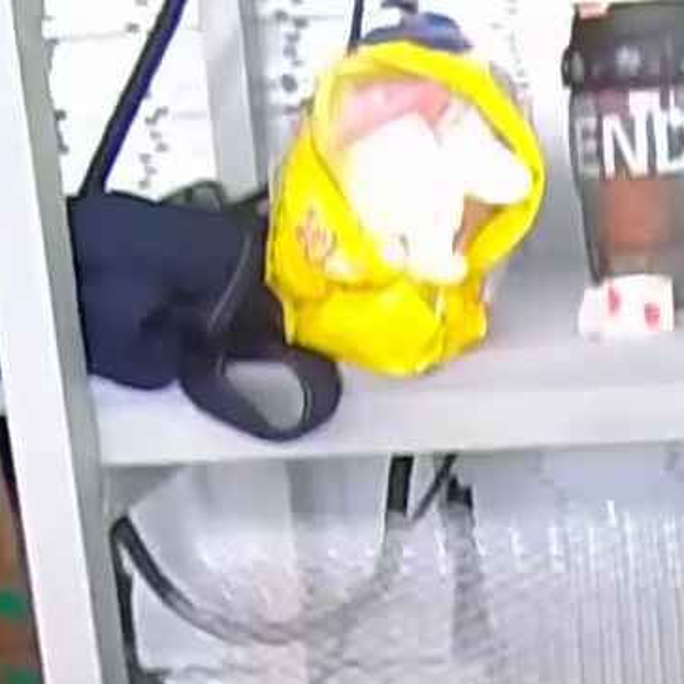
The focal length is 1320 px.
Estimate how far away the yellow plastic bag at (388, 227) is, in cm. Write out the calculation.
Opposite edges: (405, 38), (405, 376)
Actual size ≈ 15.7 cm
Size in pixels = 376 − 38 = 338 px
Distance = focal length × actual size / size in pixels = 1320 × 15.7 / 338 = 61.3 cm
